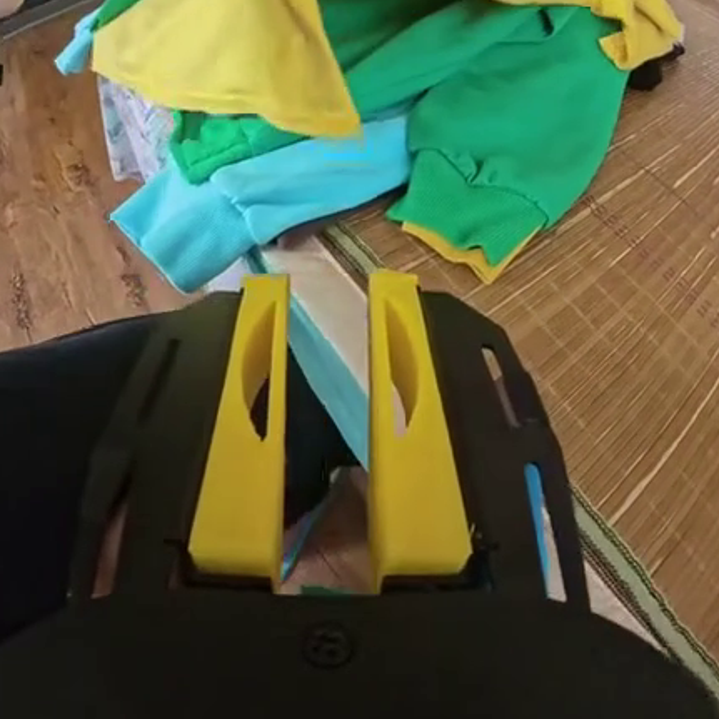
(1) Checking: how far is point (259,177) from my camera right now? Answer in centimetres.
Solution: 36.0 cm.
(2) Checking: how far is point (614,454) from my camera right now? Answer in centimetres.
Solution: 31.0 cm.
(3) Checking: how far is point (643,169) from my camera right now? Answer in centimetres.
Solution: 45.5 cm.
